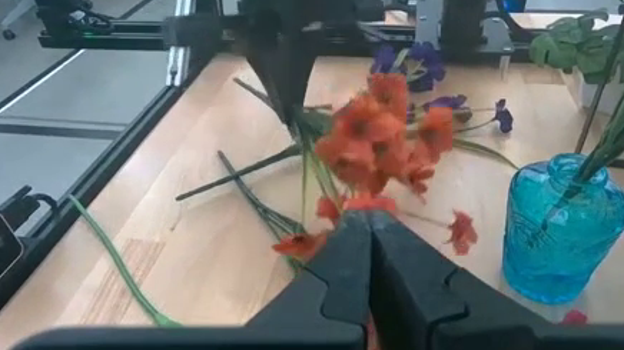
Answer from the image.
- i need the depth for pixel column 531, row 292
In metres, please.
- Depth: 0.318 m.
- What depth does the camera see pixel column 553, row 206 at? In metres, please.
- I'd estimate 0.282 m.
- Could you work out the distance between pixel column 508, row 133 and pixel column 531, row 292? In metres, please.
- About 0.198 m.
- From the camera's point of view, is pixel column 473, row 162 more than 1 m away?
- No.
